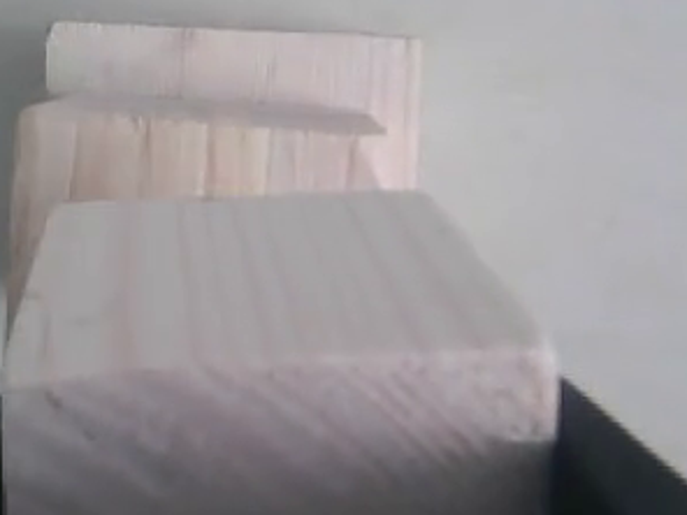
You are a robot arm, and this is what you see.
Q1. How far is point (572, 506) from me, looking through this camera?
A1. 100mm

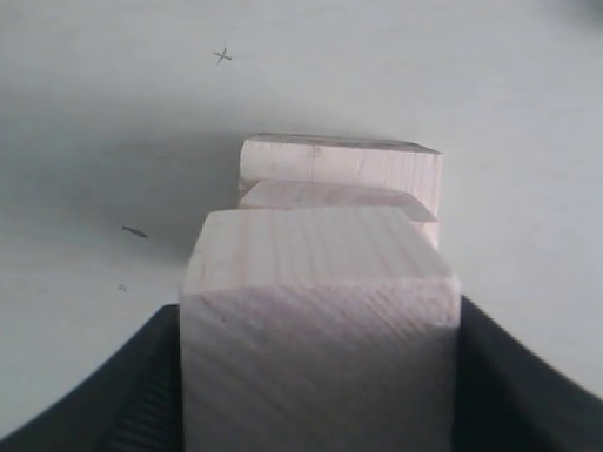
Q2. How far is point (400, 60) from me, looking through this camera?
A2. 291mm

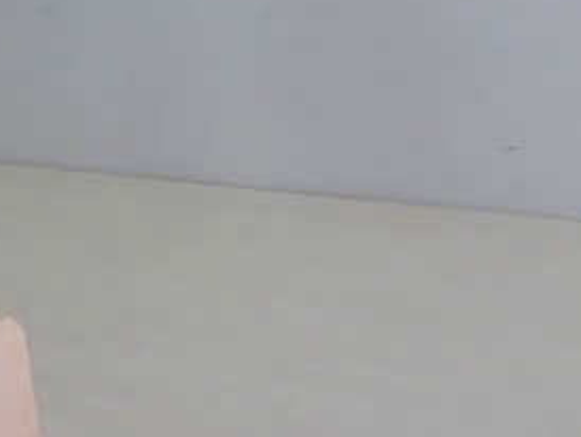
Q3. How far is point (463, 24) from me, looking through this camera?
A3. 669mm

